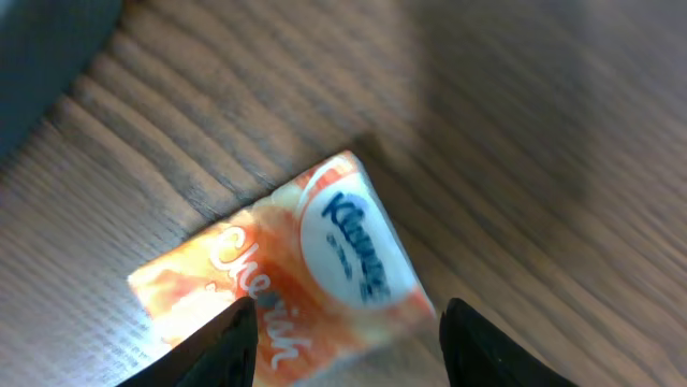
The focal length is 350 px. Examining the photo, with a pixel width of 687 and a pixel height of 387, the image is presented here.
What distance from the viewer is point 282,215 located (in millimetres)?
102

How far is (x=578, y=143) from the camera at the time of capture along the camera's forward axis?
0.130m

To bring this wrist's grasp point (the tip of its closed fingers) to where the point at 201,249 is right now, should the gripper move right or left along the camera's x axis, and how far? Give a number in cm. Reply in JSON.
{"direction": "left", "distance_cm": 4.2}

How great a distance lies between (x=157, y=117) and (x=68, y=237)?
5.2 centimetres

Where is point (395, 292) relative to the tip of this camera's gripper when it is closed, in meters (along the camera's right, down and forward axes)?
(0.015, -0.005, 0.004)

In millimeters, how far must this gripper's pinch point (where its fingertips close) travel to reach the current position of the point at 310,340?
13

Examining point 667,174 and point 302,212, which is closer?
point 302,212

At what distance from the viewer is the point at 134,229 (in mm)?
123

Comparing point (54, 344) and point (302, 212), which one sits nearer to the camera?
point (302, 212)

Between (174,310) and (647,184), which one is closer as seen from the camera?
(174,310)

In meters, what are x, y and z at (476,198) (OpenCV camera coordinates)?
(0.048, 0.002, 0.128)

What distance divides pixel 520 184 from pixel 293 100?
0.291 ft

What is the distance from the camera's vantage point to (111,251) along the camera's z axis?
0.402ft

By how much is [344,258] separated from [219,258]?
0.037 meters

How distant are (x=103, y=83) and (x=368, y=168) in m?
0.098

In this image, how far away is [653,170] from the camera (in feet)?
0.431

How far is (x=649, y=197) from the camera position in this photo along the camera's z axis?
0.132 metres

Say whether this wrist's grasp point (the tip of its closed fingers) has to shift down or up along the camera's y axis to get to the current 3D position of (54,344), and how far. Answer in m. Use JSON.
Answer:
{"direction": "down", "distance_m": 0.019}

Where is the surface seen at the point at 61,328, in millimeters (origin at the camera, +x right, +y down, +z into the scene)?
(-101, 48, 122)

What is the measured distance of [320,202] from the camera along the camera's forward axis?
0.330 ft

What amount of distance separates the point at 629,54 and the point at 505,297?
0.103 m

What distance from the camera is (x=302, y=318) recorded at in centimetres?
10.0

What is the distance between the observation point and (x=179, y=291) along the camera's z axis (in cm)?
10.3

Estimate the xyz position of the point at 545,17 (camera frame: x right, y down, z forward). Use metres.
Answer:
(0.074, -0.065, 0.128)

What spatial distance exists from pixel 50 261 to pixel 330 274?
10.2cm
